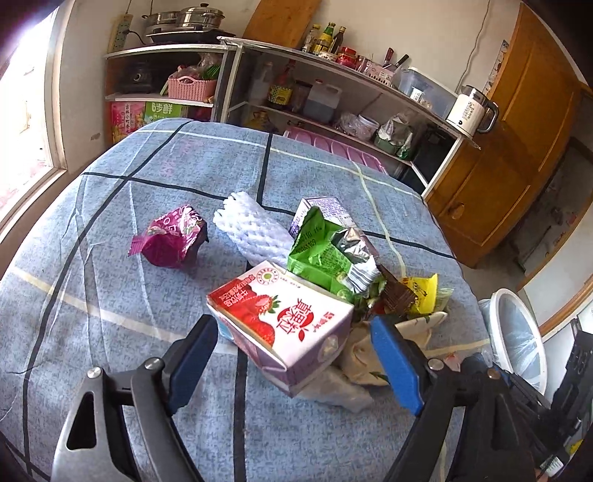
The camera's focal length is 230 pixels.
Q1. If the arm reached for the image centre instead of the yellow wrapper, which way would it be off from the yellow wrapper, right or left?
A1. Left

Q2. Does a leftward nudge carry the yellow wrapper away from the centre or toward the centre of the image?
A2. Toward the centre

